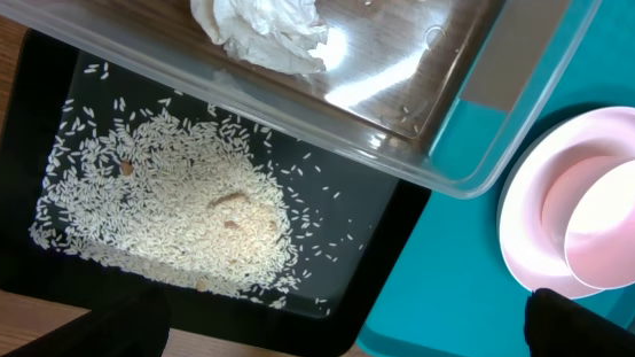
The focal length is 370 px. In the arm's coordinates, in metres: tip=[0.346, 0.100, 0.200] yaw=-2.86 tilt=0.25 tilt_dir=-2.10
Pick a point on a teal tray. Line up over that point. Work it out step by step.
Teal tray: pixel (444, 325)
Where the gripper would land: (301, 141)
Error right in the picture ≈ 0.137 m
Error up in the picture ≈ -0.193 m
Picture right, in the arm's axes = (cos(yaw), sin(yaw)) = (cos(-2.86), sin(-2.86)) = (-0.961, -0.278)
Picture up, in the arm's axes = (-sin(yaw), cos(yaw)) = (0.278, -0.961)
Move = error right × picture right + error up × picture up = 0.137 × (-0.961, -0.278) + (-0.193) × (0.278, -0.961) = (-0.185, 0.147) m
Goal = tip + move = (0.346, 0.100) + (-0.185, 0.147) = (0.161, 0.247) m
Distance to move = √((-0.185)² + 0.147²) = 0.236 m
Lined up before the move (within 0.02 m)? 0.236 ≥ 0.02, so no
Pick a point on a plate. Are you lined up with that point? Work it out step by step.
Plate: pixel (621, 131)
Where the gripper would land: (301, 141)
Error right in the picture ≈ 0.282 m
Error up in the picture ≈ 0.003 m
Picture right, in the arm's axes = (cos(yaw), sin(yaw)) = (cos(-2.86), sin(-2.86)) = (-0.961, -0.278)
Picture up, in the arm's axes = (-sin(yaw), cos(yaw)) = (0.278, -0.961)
Move = error right × picture right + error up × picture up = 0.282 × (-0.961, -0.278) + 0.003 × (0.278, -0.961) = (-0.270, -0.081) m
Goal = tip + move = (0.346, 0.100) + (-0.270, -0.081) = (0.076, 0.019) m
Distance to move = √((-0.270)² + (-0.081)²) = 0.282 m
Lined up (within 0.02 m)? 0.282 ≥ 0.02, so no
